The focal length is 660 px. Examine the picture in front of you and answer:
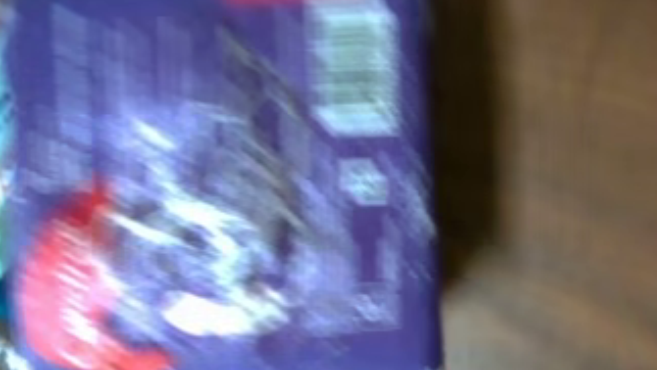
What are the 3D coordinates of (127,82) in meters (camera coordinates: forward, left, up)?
(0.171, 0.053, 0.027)

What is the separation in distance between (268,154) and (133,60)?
4.4 cm

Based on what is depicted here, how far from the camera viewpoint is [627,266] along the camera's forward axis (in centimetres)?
21.9

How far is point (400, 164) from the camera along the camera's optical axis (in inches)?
6.45

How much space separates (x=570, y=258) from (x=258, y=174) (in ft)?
0.37

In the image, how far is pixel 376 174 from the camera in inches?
6.46

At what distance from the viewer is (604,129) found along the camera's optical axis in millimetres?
216

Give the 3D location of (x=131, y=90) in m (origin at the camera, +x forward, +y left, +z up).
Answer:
(0.171, 0.052, 0.025)

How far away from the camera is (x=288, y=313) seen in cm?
16.8

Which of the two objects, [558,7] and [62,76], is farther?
[558,7]

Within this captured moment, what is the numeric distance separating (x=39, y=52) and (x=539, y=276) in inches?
6.65

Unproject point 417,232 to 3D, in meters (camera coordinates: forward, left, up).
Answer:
(0.165, -0.020, -0.012)

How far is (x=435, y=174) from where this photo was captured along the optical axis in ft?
0.76

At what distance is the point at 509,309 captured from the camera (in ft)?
0.76

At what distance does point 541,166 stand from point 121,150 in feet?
0.43

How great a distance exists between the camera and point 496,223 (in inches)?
8.97

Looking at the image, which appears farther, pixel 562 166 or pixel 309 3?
pixel 562 166

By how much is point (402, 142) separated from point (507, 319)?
96mm

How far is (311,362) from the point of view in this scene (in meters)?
0.17
